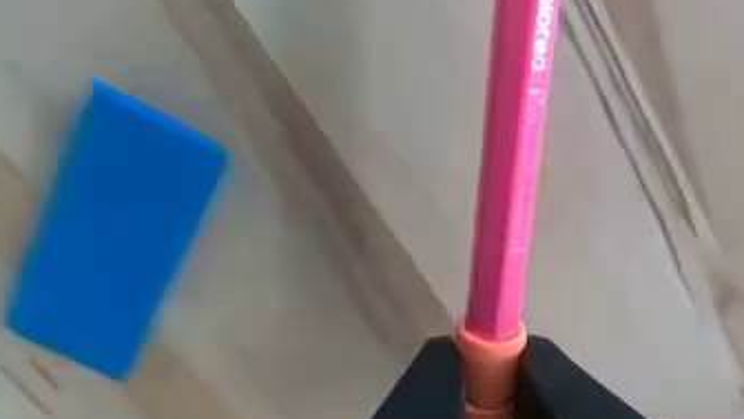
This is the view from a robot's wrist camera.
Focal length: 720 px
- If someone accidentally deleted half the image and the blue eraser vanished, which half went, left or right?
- left
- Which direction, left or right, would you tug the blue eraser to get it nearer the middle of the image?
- right
